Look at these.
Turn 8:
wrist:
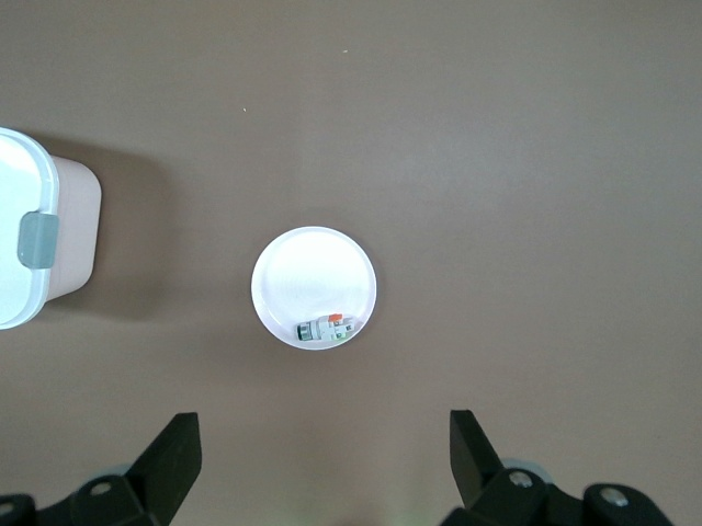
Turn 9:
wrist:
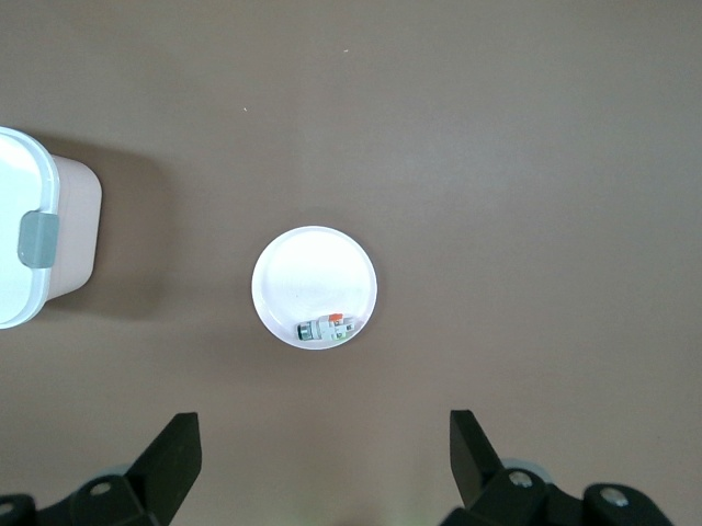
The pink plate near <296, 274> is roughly 18.7 centimetres across.
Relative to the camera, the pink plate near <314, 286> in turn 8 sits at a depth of 63.9 centimetres.
